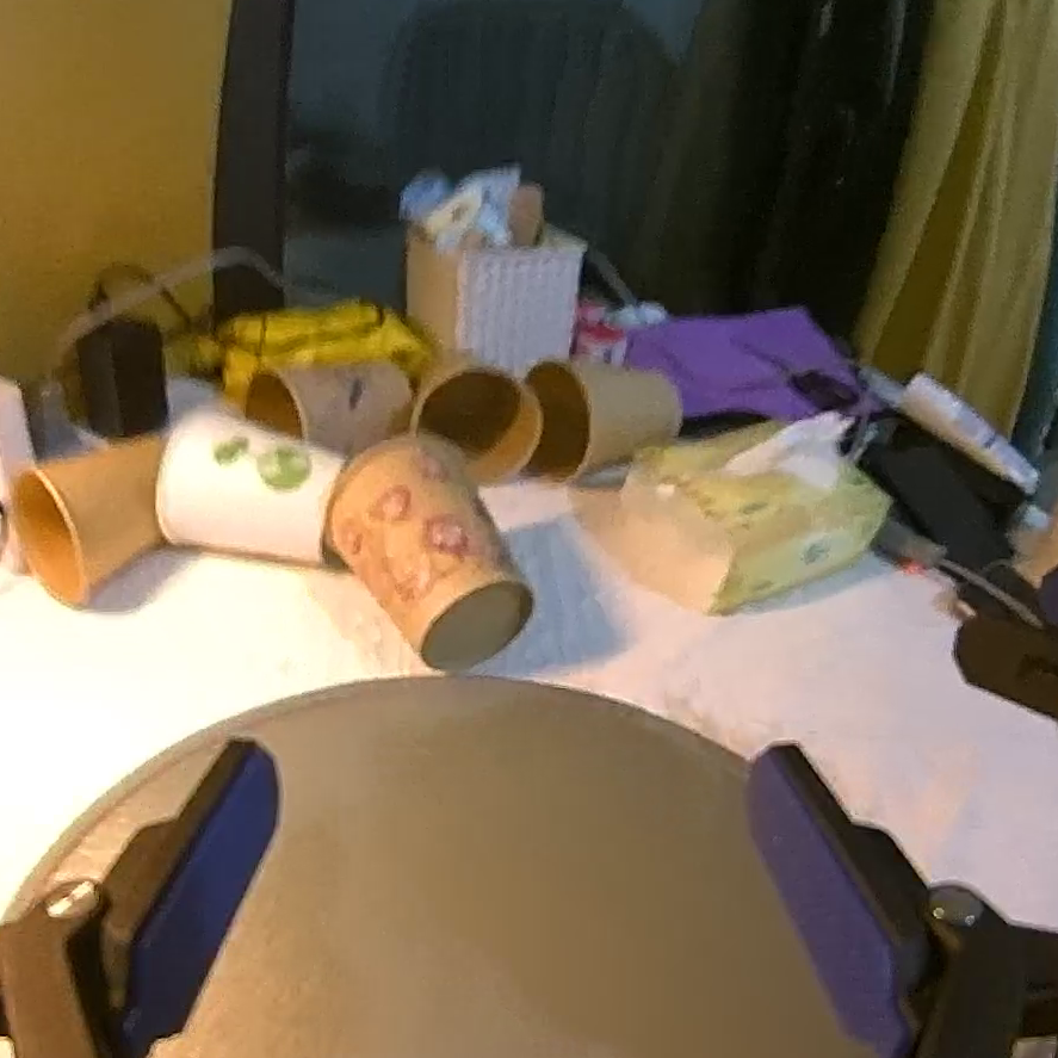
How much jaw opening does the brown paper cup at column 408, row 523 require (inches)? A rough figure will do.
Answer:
about 2 in
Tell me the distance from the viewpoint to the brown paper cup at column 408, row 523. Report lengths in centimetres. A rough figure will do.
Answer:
about 29 cm
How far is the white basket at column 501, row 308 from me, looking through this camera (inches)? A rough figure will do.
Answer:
about 18 in
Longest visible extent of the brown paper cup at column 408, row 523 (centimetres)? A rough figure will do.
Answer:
about 10 cm
